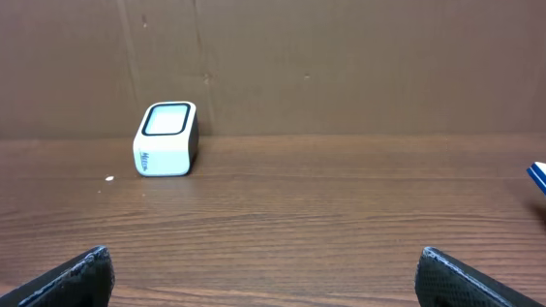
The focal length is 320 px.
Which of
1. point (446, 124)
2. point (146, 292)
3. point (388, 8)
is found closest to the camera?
point (146, 292)

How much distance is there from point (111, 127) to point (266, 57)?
0.365 m

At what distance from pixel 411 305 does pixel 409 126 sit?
0.408 meters

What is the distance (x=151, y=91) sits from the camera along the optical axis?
620mm

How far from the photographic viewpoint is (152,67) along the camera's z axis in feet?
1.964

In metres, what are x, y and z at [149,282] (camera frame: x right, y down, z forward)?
(-0.126, 0.131, 0.316)

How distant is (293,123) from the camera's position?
62.9 cm

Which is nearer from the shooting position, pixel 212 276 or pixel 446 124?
pixel 212 276

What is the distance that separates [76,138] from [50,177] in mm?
173

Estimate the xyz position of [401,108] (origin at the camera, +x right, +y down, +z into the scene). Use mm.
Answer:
(243, -85, 603)

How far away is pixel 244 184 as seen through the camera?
47.7cm

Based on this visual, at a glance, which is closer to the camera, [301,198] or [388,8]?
[301,198]

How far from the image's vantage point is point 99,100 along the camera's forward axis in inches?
25.02

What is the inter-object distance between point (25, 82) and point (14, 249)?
426 millimetres

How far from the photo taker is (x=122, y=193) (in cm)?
46.8

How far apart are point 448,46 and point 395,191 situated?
11.51 inches

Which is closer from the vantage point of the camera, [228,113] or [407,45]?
[407,45]

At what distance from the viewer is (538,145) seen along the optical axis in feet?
1.795

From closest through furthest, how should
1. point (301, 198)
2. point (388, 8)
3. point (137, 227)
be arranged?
point (137, 227)
point (301, 198)
point (388, 8)

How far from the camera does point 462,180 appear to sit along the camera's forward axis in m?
0.461

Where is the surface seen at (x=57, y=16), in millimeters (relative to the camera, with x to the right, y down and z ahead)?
(-406, -257, 568)

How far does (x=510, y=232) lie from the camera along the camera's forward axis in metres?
0.361

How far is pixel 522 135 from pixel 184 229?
0.617 metres
